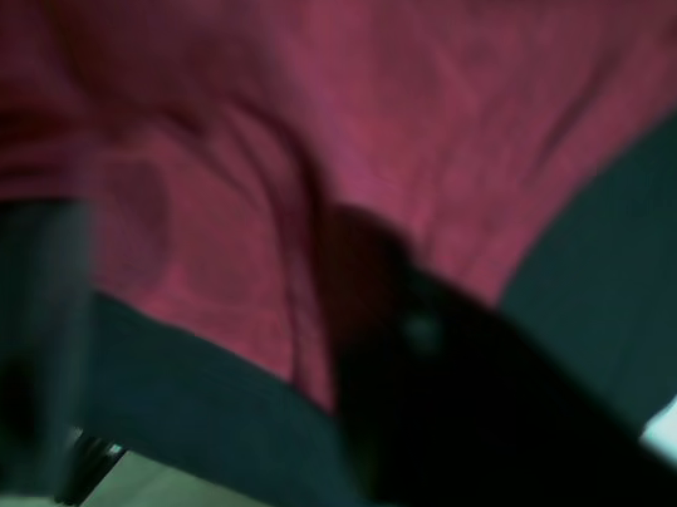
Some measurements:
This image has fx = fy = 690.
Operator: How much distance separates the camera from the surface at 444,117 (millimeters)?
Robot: Approximately 186 millimeters
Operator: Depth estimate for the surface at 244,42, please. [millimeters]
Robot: Approximately 128 millimeters
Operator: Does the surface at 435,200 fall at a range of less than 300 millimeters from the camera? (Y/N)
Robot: Y
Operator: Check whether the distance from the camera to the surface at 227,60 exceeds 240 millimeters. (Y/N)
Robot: N
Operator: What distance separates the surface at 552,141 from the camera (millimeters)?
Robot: Approximately 228 millimeters
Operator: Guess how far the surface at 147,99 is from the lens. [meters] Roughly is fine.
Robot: Approximately 0.12 meters
